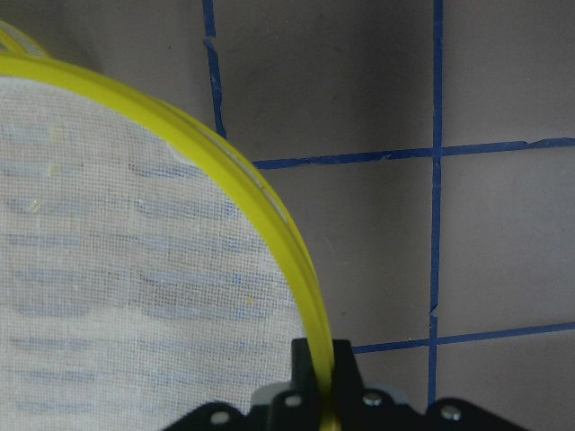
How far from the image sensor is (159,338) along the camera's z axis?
17.4 centimetres

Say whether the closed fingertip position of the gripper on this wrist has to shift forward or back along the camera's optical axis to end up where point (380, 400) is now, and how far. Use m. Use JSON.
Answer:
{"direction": "back", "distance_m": 0.048}

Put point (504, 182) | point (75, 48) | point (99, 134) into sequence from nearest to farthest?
point (99, 134) → point (75, 48) → point (504, 182)

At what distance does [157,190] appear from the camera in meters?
0.156

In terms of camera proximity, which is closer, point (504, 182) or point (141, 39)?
point (141, 39)

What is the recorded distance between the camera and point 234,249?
15.6 cm

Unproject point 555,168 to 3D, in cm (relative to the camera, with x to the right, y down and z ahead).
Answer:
(31.0, -5.5, 48.5)

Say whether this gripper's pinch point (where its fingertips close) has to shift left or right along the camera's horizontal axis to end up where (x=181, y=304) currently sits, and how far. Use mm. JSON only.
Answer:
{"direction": "left", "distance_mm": 56}

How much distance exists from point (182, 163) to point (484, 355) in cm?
52.2

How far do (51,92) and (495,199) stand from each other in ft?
1.556

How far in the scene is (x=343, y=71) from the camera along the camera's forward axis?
0.442m

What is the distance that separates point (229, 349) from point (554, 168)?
1.552ft

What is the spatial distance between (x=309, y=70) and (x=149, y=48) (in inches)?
6.46

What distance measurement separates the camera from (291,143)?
0.455 metres

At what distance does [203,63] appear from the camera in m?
0.429

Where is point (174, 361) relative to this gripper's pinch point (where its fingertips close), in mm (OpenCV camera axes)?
(-59, 3, 14)

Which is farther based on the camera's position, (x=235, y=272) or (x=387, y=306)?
(x=387, y=306)

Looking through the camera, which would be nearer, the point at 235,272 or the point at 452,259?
the point at 235,272

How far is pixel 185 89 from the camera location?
43.4 cm

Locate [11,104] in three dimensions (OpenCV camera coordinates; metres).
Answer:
(-0.096, -0.038, 0.143)

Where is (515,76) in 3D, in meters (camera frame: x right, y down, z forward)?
(0.248, -0.152, 0.457)

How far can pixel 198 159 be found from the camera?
0.113 m

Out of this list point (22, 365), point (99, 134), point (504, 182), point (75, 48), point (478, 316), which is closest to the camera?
point (99, 134)

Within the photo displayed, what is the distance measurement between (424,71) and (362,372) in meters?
0.366

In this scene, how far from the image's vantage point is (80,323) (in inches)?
6.93

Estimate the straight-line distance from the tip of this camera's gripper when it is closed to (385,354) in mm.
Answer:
398
